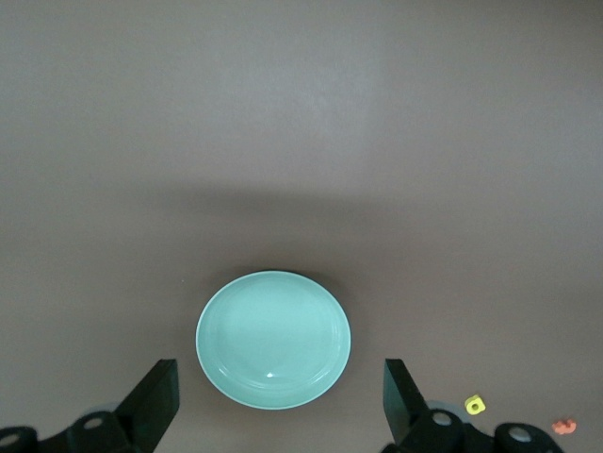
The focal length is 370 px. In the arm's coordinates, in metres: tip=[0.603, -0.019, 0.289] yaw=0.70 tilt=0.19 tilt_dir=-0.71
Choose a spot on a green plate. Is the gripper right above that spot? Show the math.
Green plate: at (272, 341)
Spot straight below the gripper: (288, 215)
Gap right in the image ≈ -0.025 m
Gap up in the image ≈ -0.170 m
Image right, in the arm's axes = (cos(yaw), sin(yaw)) = (cos(0.70), sin(0.70)) = (0.765, 0.644)
Image up, in the arm's axes = (-sin(yaw), cos(yaw)) = (-0.644, 0.765)
Move = gap right × image right + gap up × image up = -0.025 × (0.765, 0.644) + (-0.170) × (-0.644, 0.765) = (0.090, -0.146) m
Target = tip + move = (0.603, -0.019) + (0.090, -0.146) = (0.693, -0.165) m
Length of the move = √(0.090² + (-0.146)²) = 0.172 m
Lined up (within 0.02 m)? 0.172 ≥ 0.02, so no
